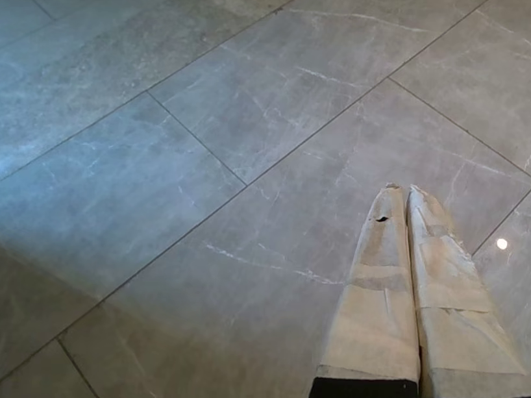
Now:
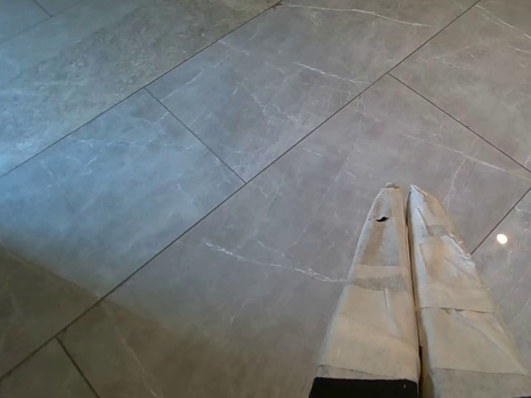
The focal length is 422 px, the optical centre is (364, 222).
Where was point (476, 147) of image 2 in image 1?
[476, 150]
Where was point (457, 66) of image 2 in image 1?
[457, 71]
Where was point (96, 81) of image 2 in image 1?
[98, 84]
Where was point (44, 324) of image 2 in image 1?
[45, 326]
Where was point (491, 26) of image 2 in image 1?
[490, 31]
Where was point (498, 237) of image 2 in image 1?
[498, 241]
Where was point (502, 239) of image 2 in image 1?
[502, 244]
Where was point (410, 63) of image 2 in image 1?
[410, 68]
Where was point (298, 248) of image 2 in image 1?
[299, 251]
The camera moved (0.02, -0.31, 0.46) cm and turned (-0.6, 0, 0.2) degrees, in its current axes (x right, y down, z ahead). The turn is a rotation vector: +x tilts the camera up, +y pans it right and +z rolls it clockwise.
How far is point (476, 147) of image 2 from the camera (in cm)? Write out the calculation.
In image 1: (476, 150)
Lens distortion: small
Without the rotation = (476, 150) rotated by (0.6, 0, -0.2) degrees = (476, 145)
Disparity in y = 145 − 147 = -2 px, too small to triangulate
Estimated depth ≈ 88.8 cm
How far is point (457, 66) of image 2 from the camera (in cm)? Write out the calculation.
In image 1: (457, 71)
Lens distortion: small
Without the rotation = (457, 71) rotated by (0.6, 0, -0.2) degrees = (457, 66)
Disparity in x = 457 − 457 = 0 px, too small to triangulate
Estimated depth ≈ 99.4 cm
